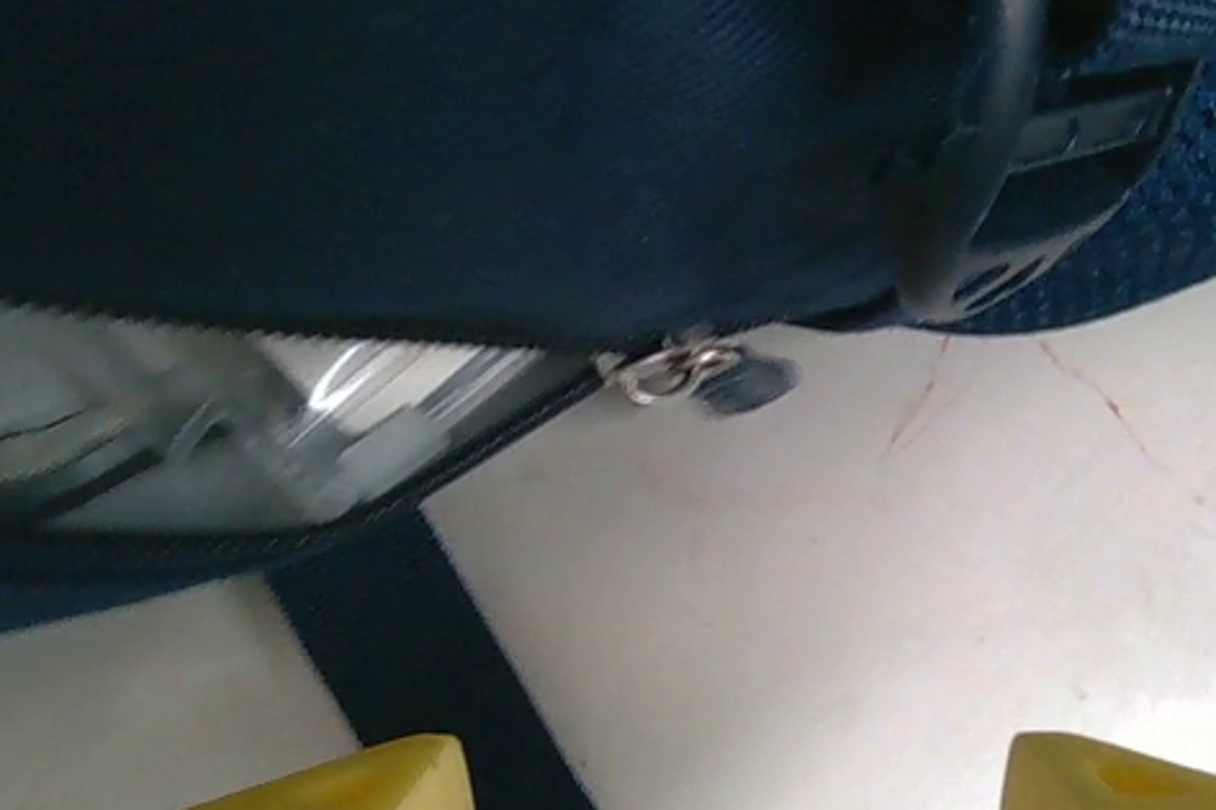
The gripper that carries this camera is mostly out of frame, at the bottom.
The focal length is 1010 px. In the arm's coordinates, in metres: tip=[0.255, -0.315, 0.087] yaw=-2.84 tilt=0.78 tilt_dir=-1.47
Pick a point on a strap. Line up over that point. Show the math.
Strap: at (484, 716)
Where the gripper would land: (654, 765)
Error right in the image ≈ -0.026 m
Error up in the image ≈ 0.007 m
Image right, in the arm's axes = (cos(yaw), sin(yaw)) = (cos(-2.84), sin(-2.84)) = (-0.955, -0.297)
Image up, in the arm's axes = (-sin(yaw), cos(yaw)) = (0.297, -0.955)
Move = error right × image right + error up × image up = -0.026 × (-0.955, -0.297) + 0.007 × (0.297, -0.955) = (0.027, 0.001) m
Goal = tip + move = (0.255, -0.315) + (0.027, 0.001) = (0.282, -0.314) m
Distance to move = √(0.027² + 0.001²) = 0.027 m
Lined up before the move (within 0.02 m)? 0.027 ≥ 0.02, so no
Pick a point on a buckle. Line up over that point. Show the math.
Buckle: at (1055, 52)
Where the gripper would land: (654, 765)
Error right in the image ≈ 0.014 m
Error up in the image ≈ 0.049 m
Image right, in the arm's axes = (cos(yaw), sin(yaw)) = (cos(-2.84), sin(-2.84)) = (-0.955, -0.297)
Image up, in the arm's axes = (-sin(yaw), cos(yaw)) = (0.297, -0.955)
Move = error right × image right + error up × image up = 0.014 × (-0.955, -0.297) + 0.049 × (0.297, -0.955) = (0.001, -0.051) m
Goal = tip + move = (0.255, -0.315) + (0.001, -0.051) = (0.256, -0.366) m
Distance to move = √(0.001² + (-0.051)²) = 0.051 m
Lined up before the move (within 0.02 m)? 0.051 ≥ 0.02, so no
